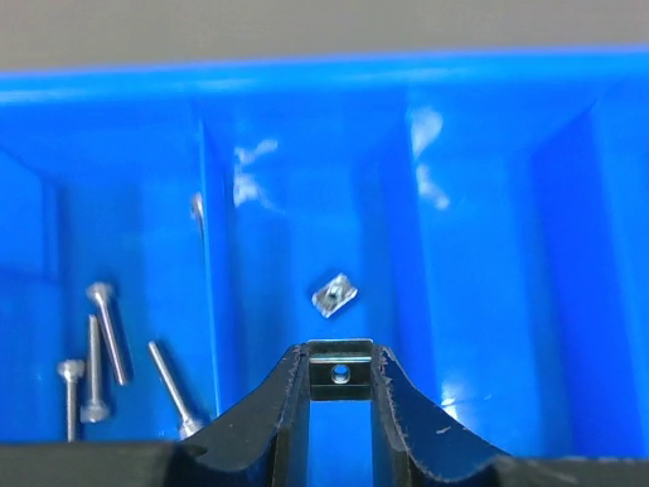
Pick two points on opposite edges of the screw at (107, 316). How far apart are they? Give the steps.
Actual span ≈ 4.7 cm
Endpoints: (96, 282), (130, 379)
Span in the image = √((130 − 96)² + (379 − 282)²) = 103 px
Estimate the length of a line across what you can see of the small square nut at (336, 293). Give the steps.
Actual span ≈ 2.1 cm
Endpoints: (317, 308), (351, 282)
Span in the image = √((351 − 317)² + (308 − 282)²) = 43 px
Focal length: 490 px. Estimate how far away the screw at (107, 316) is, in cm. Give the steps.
Depth = focal length × actual span ÷ span in the image = 490 × 4.7 ÷ 103 = 22.4 cm
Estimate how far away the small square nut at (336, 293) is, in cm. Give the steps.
Depth = focal length × actual span ÷ span in the image = 490 × 2.1 ÷ 43 = 23.9 cm
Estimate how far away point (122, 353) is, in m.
0.23
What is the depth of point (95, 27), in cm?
25.4
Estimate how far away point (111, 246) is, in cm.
23.8
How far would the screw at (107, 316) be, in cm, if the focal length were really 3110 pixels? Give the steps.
Depth = focal length × actual span ÷ span in the image = 3110 × 4.7 ÷ 103 = 141.9 cm
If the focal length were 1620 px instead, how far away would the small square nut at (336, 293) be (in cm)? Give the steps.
Depth = focal length × actual span ÷ span in the image = 1620 × 2.1 ÷ 43 = 79.1 cm
